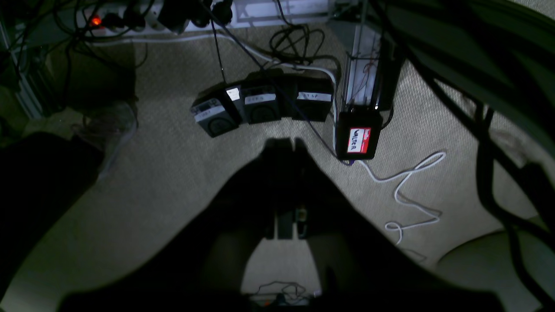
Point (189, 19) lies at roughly 0.442 m from the camera.
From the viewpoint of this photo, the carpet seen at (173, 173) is 0.842 m away.
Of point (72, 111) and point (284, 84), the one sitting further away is point (72, 111).
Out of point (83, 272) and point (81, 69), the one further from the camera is point (83, 272).
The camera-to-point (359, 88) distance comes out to 0.559 m.
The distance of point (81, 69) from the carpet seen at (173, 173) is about 0.396 m.
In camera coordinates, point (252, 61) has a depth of 0.609 m.
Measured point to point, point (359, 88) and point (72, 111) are 0.821 m apart.
